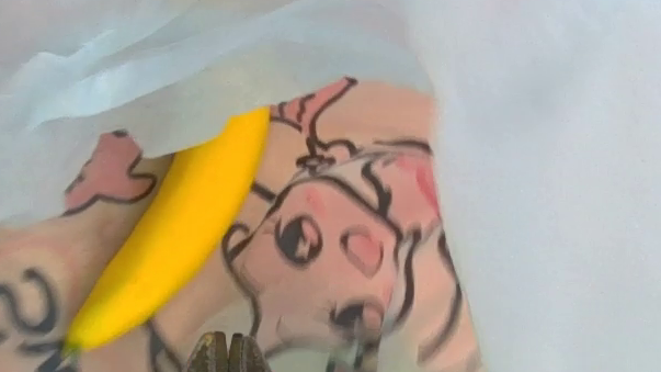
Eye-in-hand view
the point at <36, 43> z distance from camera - 23.4 centimeters
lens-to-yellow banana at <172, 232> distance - 24.5 centimeters
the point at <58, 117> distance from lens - 23.9 centimeters
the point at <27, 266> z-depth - 24.2 centimeters
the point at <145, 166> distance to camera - 25.9 centimeters
